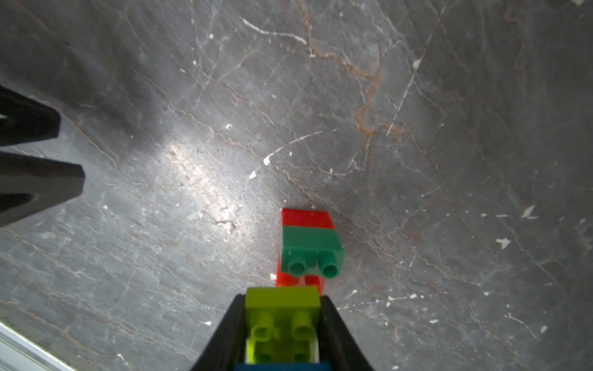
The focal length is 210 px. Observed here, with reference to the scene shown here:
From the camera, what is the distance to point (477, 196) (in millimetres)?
138

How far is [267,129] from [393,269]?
5.27 inches

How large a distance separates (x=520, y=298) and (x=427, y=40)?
0.207 meters

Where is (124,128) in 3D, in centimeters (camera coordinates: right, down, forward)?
(-9.2, -3.1, 11.8)

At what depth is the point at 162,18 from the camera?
101 mm

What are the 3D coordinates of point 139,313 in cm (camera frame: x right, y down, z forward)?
(-11.9, 9.6, 16.8)

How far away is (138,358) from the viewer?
0.187m

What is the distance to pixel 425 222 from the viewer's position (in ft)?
0.471

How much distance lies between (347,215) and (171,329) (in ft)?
0.561

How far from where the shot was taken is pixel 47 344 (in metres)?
0.179

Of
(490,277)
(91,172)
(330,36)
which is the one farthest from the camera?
(490,277)

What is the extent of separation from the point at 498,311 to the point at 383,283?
109mm

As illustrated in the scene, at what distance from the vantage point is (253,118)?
118 mm

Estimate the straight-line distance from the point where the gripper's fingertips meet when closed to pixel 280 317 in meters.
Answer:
0.009

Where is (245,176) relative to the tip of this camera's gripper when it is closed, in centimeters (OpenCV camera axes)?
(-2.6, -5.6, 3.4)

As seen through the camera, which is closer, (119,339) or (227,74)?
(227,74)

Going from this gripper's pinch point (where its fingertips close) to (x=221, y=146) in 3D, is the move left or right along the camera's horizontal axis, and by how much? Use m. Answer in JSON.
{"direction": "left", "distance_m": 0.039}

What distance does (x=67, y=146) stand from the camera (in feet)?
0.398

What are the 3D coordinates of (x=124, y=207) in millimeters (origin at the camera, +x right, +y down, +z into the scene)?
(-106, 13, 135)

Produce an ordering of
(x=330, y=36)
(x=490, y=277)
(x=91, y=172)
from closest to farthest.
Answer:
(x=330, y=36)
(x=91, y=172)
(x=490, y=277)

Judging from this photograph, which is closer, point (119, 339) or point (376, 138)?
point (376, 138)

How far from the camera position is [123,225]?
0.140 m

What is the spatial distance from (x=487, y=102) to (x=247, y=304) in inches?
6.34

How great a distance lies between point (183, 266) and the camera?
0.502ft

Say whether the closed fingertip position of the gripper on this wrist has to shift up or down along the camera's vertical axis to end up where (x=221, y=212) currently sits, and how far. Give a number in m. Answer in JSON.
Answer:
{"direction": "up", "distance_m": 0.034}

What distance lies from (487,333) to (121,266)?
0.309 metres

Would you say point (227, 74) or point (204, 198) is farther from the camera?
point (204, 198)
